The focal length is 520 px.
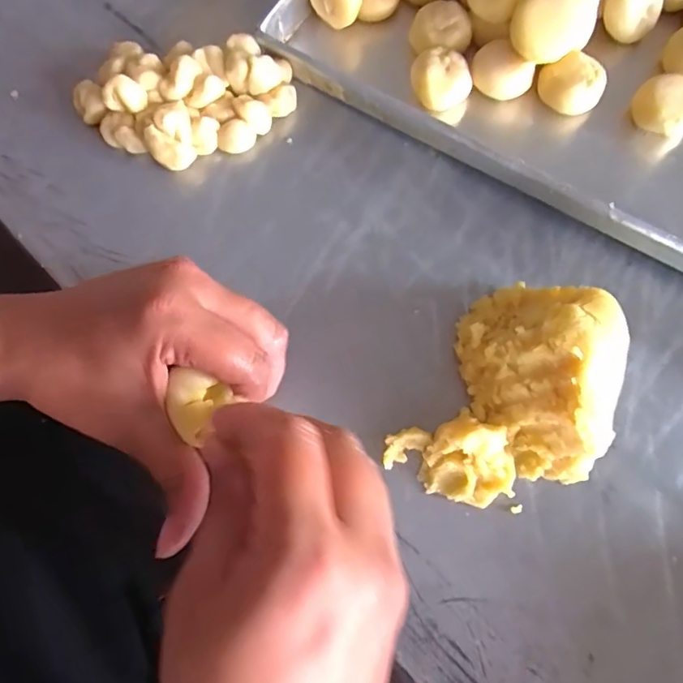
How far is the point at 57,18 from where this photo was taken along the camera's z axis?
0.38 metres

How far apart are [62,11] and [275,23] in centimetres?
16.7

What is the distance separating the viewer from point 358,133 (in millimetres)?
343

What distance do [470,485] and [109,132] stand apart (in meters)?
0.30

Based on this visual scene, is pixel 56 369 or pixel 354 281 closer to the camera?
pixel 56 369

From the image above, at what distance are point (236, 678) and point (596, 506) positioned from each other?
0.20 metres

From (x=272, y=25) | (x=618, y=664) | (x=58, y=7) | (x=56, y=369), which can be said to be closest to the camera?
(x=56, y=369)

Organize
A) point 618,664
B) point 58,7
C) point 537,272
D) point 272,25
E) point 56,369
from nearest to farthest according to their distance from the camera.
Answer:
point 56,369 → point 618,664 → point 537,272 → point 272,25 → point 58,7

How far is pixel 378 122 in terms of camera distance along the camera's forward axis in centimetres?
34.0

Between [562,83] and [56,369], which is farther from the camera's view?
[562,83]

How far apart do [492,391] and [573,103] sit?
0.635 feet

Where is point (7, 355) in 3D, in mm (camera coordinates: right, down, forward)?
(-145, 6, 225)

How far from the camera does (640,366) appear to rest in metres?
0.29

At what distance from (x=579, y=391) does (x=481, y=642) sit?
0.13 meters

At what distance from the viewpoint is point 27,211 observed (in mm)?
325

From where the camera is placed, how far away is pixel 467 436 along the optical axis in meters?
0.25

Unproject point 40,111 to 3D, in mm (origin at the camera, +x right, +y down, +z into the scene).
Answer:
(-206, -157, 353)

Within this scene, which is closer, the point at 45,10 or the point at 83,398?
the point at 83,398

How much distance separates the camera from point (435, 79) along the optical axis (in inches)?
12.61

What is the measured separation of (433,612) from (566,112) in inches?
12.04

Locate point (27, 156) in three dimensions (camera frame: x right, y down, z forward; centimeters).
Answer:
(-20.5, -12.1, 33.8)

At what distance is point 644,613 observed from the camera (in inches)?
9.97

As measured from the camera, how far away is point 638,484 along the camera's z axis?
27.0cm
